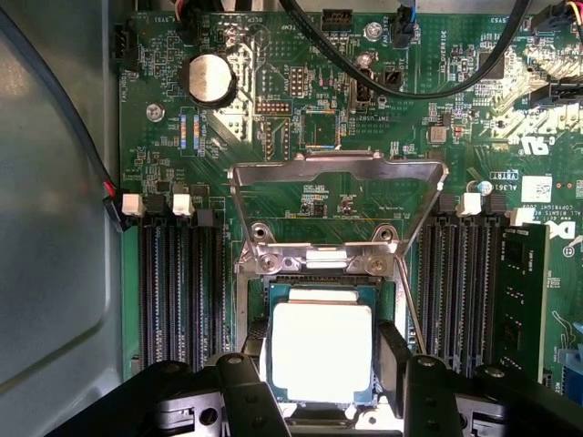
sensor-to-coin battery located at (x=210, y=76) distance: 6 inches
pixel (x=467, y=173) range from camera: 6 inches
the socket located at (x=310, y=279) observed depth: 6 inches
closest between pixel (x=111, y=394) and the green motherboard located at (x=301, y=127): pixel (x=111, y=394)
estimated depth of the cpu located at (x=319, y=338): 6 inches
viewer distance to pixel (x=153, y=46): 6 inches
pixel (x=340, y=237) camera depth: 6 inches
